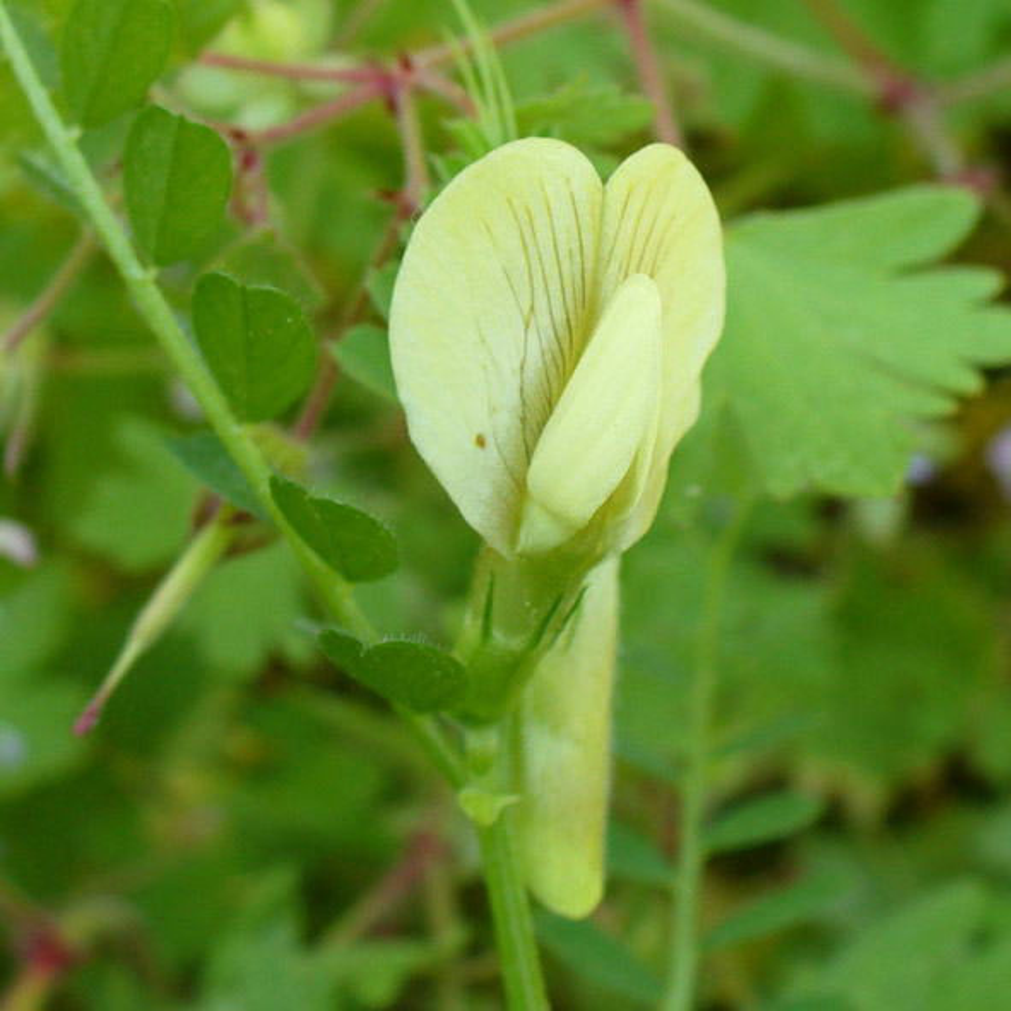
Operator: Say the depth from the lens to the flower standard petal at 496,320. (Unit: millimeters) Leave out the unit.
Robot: 99
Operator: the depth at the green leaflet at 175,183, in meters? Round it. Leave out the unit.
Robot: 0.11
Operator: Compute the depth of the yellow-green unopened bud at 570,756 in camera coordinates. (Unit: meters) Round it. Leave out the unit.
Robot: 0.11
